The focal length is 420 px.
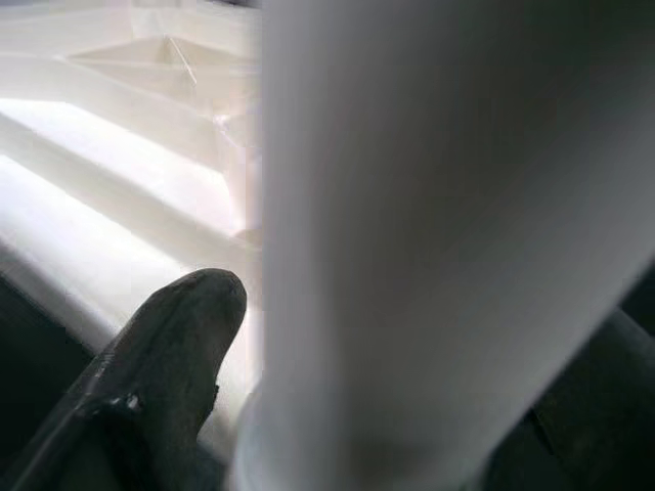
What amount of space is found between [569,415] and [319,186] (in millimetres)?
64

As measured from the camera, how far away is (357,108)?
7.6cm

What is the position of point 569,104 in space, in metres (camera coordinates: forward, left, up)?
(0.067, -0.039, 0.022)

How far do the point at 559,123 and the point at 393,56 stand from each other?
3.2 centimetres

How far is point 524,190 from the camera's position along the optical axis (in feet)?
0.258

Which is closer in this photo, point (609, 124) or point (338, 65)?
point (609, 124)

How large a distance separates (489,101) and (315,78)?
33 millimetres

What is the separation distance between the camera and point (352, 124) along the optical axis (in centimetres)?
8.1

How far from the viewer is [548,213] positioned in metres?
0.079

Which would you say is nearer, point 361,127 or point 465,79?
point 465,79

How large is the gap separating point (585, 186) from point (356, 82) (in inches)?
1.78

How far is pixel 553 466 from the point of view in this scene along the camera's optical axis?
0.228 ft

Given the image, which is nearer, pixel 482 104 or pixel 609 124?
pixel 609 124

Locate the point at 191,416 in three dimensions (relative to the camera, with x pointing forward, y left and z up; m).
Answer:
(0.070, 0.023, -0.030)

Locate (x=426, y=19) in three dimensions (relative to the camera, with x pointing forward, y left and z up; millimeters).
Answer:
(59, -14, 32)

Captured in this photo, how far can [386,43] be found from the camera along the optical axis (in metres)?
0.068

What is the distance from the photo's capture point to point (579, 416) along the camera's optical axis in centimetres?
6.8

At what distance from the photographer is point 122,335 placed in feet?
0.223

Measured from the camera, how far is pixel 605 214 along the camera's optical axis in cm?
7.5
